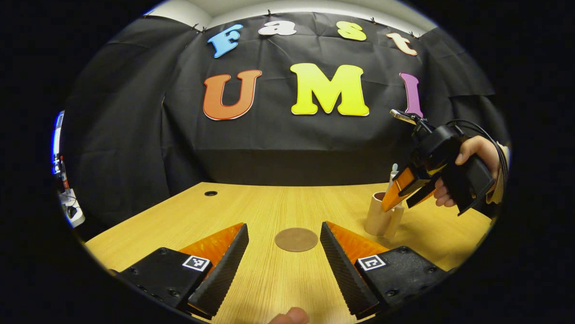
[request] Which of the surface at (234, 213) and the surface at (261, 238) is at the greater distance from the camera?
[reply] My answer is the surface at (234, 213).
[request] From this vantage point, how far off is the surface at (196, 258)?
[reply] Its depth is about 6.5 centimetres.
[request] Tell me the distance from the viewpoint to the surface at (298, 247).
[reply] The surface at (298, 247) sits about 24.8 centimetres away.
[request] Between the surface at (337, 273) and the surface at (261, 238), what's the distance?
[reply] They're about 23.4 centimetres apart.
